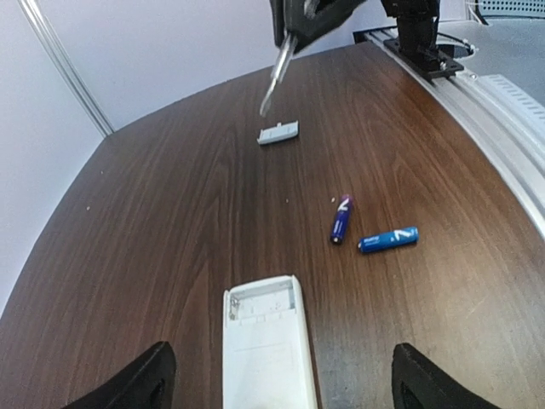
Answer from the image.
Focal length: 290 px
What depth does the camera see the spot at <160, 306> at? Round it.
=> 22 centimeters
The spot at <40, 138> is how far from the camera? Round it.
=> 48 centimeters
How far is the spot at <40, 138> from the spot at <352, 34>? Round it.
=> 75 centimeters
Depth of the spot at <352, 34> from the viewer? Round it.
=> 55 centimeters
